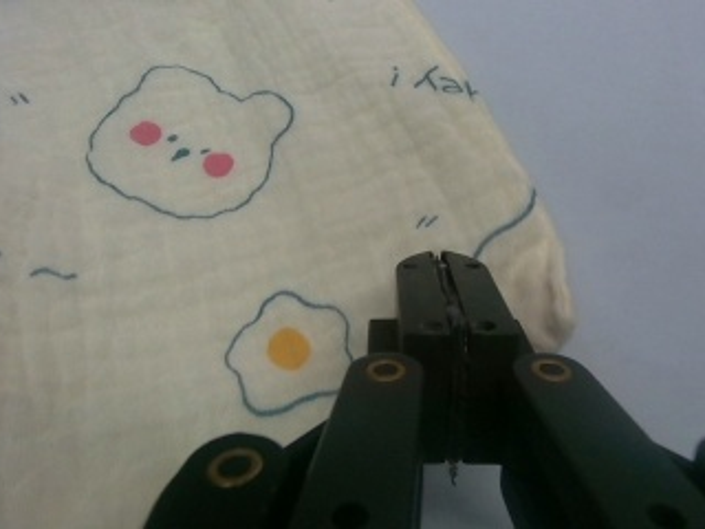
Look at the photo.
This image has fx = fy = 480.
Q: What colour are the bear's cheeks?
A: Pinkish red
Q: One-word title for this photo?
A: Gripper
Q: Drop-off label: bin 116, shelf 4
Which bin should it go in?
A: Bin 116
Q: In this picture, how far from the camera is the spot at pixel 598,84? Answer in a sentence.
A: The depth is 0.143 m.
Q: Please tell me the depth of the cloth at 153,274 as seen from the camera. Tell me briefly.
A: Looks like 0.102 m.
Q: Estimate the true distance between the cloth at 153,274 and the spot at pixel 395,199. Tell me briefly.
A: About 0.053 m apart.
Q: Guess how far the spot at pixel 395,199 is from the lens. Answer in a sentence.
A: I'd say 0.109 m.
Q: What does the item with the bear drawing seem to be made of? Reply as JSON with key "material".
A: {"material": "fabric"}
